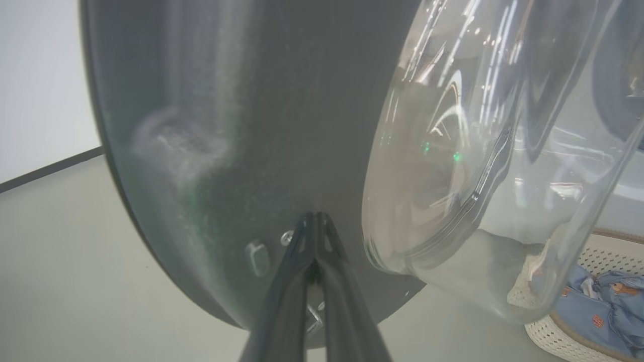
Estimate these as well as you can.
Q: How much distance lies between pixel (188, 308) and pixel (392, 333), point to point, in meters?
A: 0.459
Q: Range to pixel (574, 338), in meters?
A: 0.370
Q: I'm trying to tell which is farther from the camera, pixel (392, 333) or pixel (188, 308).
A: pixel (188, 308)
Q: Tell me the distance from the camera to pixel (433, 336). Give it in meters.
A: 0.470
Q: If I'm looking through this camera, how far away is pixel (449, 305), in meters?
A: 0.501
Q: In this picture, how far from the camera is pixel (212, 345), in meters?
A: 0.522
